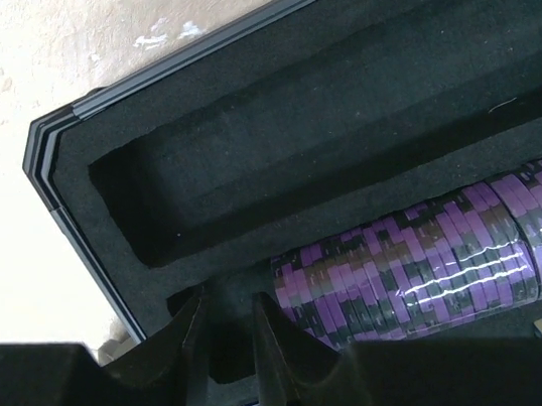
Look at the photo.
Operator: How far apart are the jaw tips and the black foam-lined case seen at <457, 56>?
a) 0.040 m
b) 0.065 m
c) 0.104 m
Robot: c
